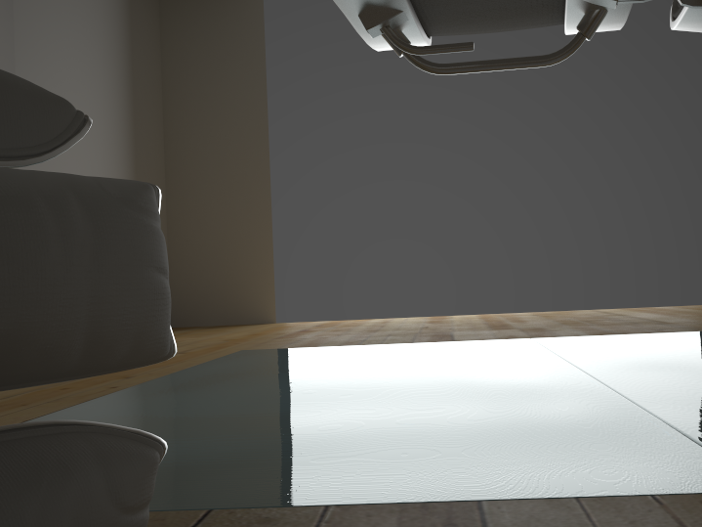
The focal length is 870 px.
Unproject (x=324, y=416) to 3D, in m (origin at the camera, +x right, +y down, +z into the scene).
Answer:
(-0.05, 0.27, 1.52)

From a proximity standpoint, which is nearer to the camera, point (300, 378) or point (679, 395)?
point (679, 395)

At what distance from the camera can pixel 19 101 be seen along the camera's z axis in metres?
0.59

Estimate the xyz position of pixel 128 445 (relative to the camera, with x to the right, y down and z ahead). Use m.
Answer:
(-0.14, 0.12, 0.58)

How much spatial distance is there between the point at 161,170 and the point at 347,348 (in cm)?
329

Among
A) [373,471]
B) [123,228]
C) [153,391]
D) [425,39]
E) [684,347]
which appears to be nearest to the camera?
[425,39]

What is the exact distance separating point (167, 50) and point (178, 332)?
2.14 metres

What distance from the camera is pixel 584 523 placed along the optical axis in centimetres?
77

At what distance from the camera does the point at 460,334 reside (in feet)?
12.1

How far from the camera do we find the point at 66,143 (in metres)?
0.61

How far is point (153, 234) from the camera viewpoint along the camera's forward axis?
55 cm

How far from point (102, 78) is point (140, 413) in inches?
148

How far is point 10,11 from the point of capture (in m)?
4.03

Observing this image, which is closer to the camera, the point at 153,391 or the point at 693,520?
the point at 693,520

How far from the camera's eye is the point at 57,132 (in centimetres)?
61

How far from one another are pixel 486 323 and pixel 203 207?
2.39m

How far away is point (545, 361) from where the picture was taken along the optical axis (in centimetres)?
231

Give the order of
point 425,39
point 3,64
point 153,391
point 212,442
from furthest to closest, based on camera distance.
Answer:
1. point 3,64
2. point 153,391
3. point 212,442
4. point 425,39

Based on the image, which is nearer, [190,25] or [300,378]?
[300,378]

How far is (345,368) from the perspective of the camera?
240cm

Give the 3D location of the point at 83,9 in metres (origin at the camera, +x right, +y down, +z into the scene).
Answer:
(-1.46, -1.39, 4.83)

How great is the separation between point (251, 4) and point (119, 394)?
15.0 feet

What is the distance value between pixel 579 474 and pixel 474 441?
0.25 m
